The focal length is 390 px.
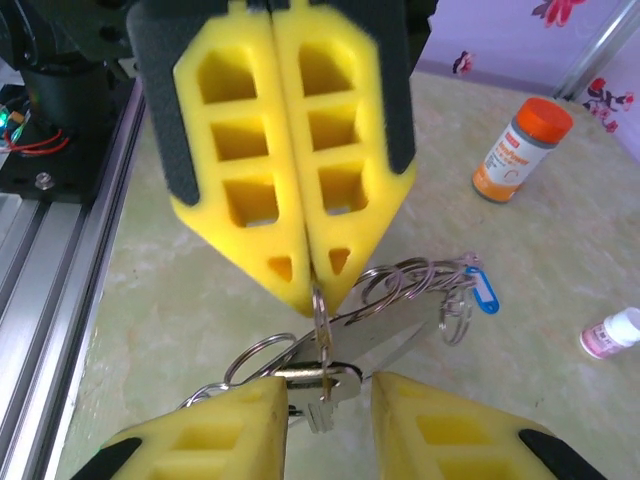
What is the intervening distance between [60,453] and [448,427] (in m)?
0.238

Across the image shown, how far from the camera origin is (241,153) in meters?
0.085

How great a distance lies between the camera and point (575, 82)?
0.737 metres

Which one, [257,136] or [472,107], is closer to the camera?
[257,136]

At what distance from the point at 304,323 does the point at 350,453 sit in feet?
0.311

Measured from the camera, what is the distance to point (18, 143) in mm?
325

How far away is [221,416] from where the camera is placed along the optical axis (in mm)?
72

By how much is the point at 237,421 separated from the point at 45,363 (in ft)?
0.783

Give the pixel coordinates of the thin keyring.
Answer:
(320, 324)

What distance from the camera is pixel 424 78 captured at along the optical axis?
604mm

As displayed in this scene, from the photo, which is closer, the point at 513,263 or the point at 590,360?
the point at 590,360

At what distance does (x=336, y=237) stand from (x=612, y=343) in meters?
0.361

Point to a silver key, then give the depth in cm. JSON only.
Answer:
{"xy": [317, 382], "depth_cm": 9.8}

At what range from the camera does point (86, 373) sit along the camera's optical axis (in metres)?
0.242

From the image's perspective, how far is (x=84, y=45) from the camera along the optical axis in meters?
0.099

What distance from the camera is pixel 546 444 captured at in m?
0.060

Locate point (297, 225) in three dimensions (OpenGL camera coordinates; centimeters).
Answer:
(-0.5, 0.3, -8.0)

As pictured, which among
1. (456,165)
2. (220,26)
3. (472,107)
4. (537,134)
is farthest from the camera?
(472,107)

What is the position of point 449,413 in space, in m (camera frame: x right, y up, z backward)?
(0.023, -0.032, -0.071)
